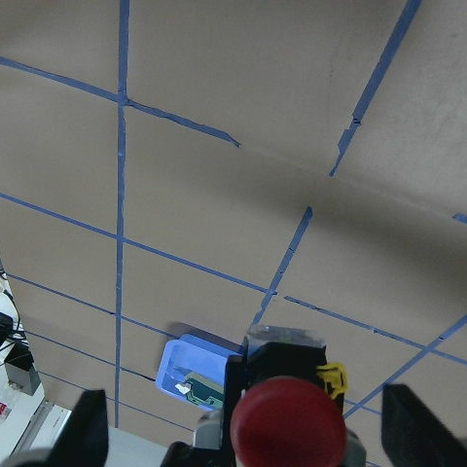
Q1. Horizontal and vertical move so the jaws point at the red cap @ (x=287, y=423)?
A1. 0.6 inches right, 0.2 inches down

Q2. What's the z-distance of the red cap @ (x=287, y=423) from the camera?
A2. 6.0 inches

